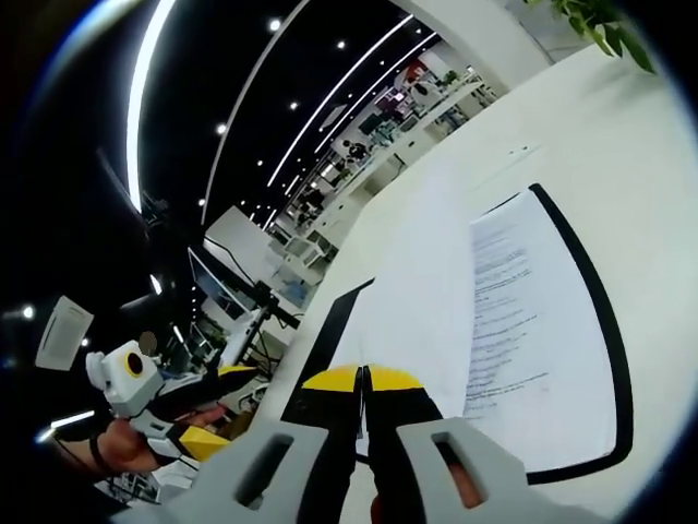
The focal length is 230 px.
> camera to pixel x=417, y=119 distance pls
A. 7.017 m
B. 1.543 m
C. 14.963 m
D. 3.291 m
D. 3.291 m
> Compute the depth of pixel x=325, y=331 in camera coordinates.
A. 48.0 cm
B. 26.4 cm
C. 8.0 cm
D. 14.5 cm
A. 48.0 cm
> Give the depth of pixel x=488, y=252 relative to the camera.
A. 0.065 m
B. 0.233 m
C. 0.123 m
B. 0.233 m
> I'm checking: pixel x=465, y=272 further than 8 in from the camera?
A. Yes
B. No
A. Yes
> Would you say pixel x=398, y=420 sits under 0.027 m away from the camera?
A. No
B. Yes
A. No
